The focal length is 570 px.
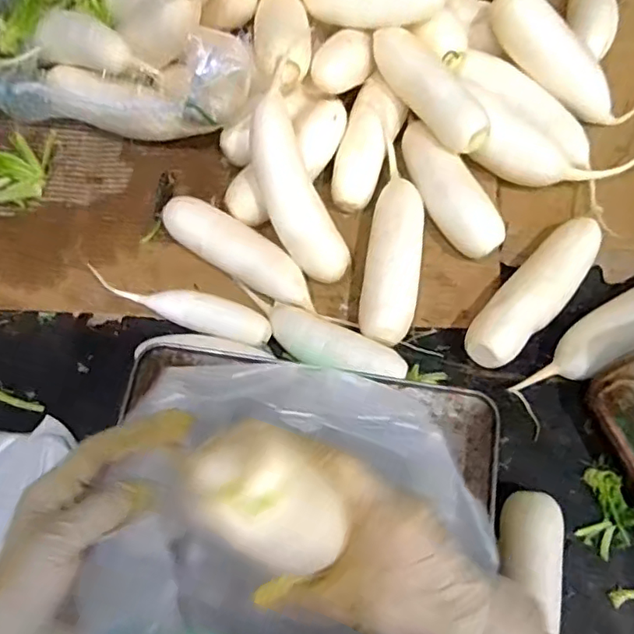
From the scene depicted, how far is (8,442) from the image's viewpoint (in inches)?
22.25

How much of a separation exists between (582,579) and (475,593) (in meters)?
0.32

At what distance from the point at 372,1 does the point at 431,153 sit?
16.8 centimetres

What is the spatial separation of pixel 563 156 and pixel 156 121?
458 mm

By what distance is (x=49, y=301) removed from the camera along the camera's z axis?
0.63 m

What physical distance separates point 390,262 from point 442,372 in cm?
13.2

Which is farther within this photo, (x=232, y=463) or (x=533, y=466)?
(x=533, y=466)

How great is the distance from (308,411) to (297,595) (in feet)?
0.38

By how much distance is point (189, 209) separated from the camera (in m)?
0.63

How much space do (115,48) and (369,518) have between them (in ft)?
1.93

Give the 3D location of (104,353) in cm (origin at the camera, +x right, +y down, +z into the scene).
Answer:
(-23.6, 4.2, 61.7)

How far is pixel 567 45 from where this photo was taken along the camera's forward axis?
689mm

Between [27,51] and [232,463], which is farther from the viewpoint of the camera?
[27,51]

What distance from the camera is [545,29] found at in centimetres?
68.0

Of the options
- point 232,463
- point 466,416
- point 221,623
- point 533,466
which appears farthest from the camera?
point 533,466

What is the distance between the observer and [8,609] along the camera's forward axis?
10.78 inches

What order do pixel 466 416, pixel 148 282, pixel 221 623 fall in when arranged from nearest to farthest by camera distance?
pixel 221 623, pixel 466 416, pixel 148 282

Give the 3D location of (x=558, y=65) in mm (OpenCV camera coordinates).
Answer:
(270, -276, 689)

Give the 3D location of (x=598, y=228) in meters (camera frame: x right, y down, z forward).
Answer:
(0.298, -0.089, 0.632)

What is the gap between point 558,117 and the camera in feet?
2.28

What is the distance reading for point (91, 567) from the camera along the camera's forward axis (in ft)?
0.95

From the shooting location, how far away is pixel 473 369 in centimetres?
62.0

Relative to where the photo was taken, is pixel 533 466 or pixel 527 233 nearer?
pixel 533 466
